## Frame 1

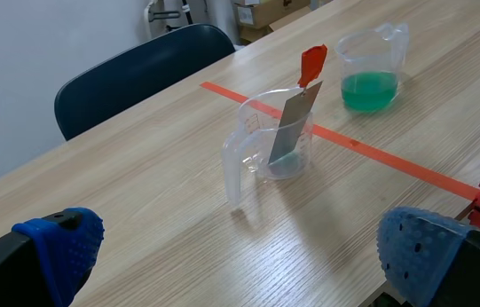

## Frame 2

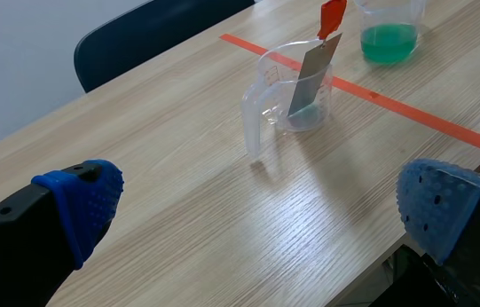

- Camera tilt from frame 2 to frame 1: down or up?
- up
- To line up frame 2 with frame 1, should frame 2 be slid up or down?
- down
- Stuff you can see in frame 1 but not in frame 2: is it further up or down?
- up
